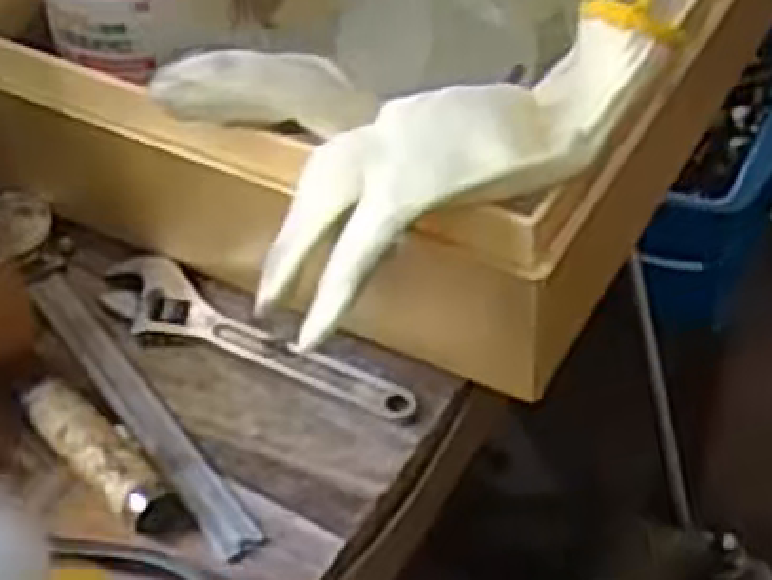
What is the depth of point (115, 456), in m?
0.489
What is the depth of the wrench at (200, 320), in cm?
53.7
